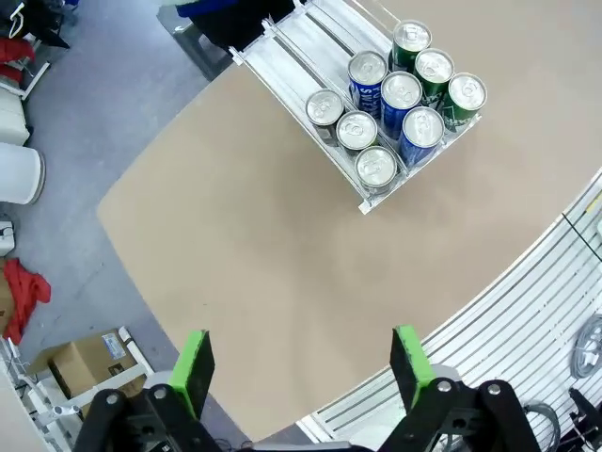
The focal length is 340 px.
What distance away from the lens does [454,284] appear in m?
0.50

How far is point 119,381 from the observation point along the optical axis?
1328mm

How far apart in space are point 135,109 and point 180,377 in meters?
1.96

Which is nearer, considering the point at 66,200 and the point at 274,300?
the point at 274,300

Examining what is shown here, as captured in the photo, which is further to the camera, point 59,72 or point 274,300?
point 59,72

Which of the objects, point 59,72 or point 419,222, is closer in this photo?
point 419,222

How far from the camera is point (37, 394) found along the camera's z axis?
4.270 ft

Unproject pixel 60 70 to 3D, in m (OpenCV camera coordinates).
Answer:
(-1.808, -1.186, 1.865)

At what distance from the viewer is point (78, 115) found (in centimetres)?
178.4

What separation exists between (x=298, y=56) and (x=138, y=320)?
162.0cm

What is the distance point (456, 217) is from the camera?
1.644 ft

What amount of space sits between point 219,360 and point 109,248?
4.761ft

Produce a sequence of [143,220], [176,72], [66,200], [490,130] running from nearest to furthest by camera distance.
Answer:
[490,130], [143,220], [176,72], [66,200]

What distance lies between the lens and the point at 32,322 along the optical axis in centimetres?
186.2

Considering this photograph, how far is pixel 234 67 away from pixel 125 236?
0.40 m

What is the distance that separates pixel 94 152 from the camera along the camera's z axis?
173.5cm

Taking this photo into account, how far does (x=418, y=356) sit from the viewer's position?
0.12 m

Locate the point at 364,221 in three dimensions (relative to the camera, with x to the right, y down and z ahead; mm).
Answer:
(99, -11, 532)

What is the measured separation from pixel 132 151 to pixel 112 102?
0.40 m

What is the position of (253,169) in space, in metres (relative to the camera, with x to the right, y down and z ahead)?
(-0.084, -0.102, 0.571)

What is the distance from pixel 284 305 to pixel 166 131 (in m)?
0.40

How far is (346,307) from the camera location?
21.16 inches

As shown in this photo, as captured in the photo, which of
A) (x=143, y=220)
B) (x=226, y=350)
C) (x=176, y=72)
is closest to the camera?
(x=226, y=350)
